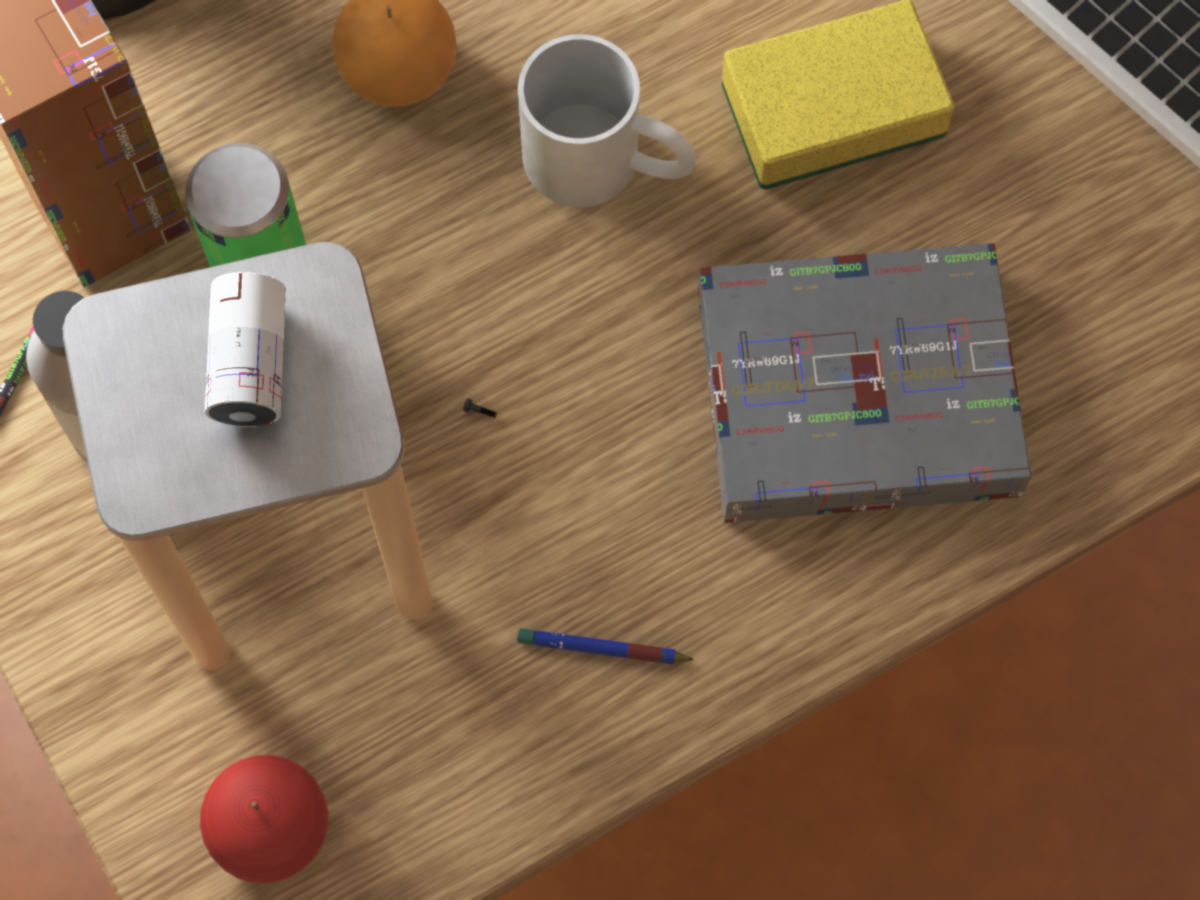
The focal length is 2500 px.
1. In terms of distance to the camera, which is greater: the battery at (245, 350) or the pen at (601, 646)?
It's the pen.
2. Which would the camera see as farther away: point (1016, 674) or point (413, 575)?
Probably point (1016, 674).
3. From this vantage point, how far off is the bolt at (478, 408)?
Roughly 1.37 meters from the viewpoint.
